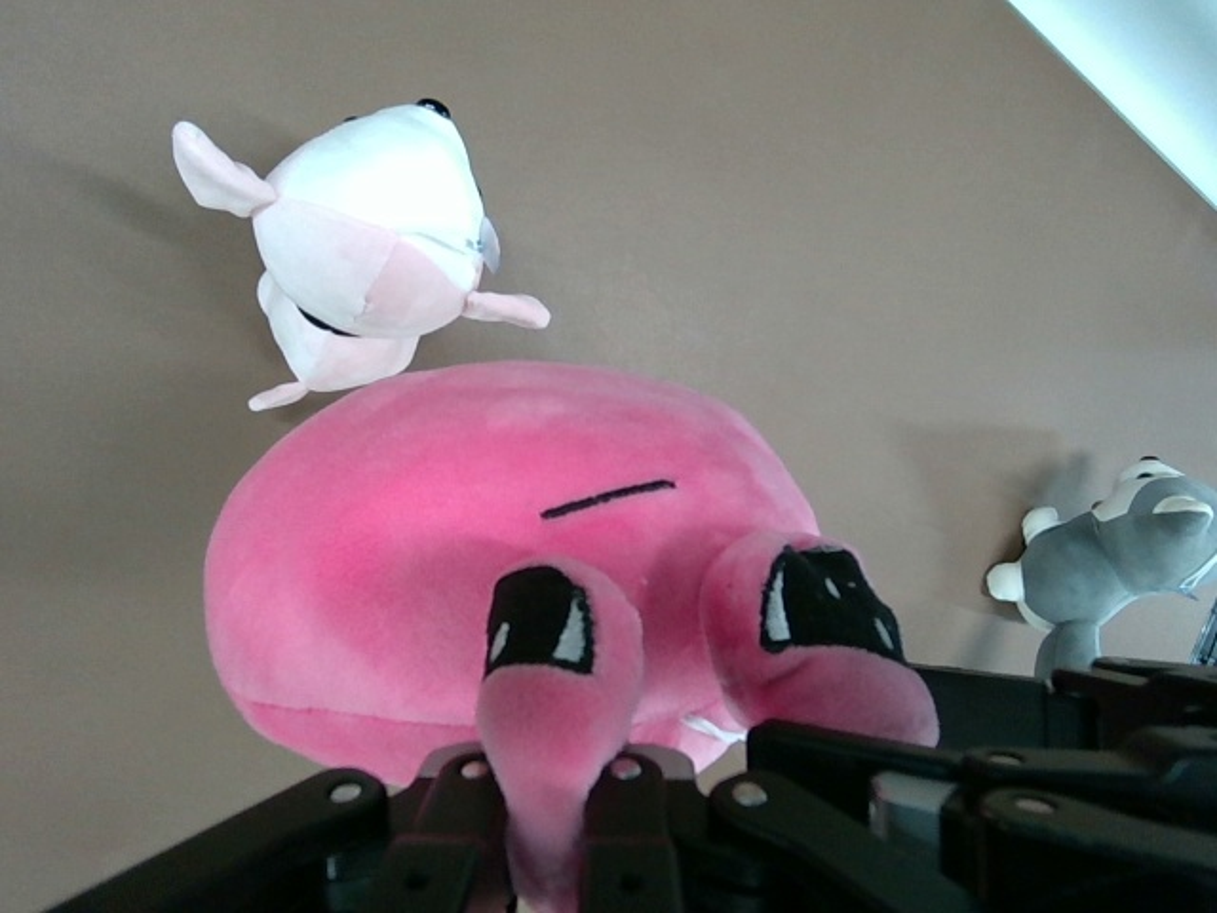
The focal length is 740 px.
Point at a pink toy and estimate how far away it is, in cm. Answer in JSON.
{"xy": [552, 562], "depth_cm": 15.1}
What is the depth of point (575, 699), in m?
0.12
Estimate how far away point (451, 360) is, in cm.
49.6
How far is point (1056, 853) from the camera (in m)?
0.10
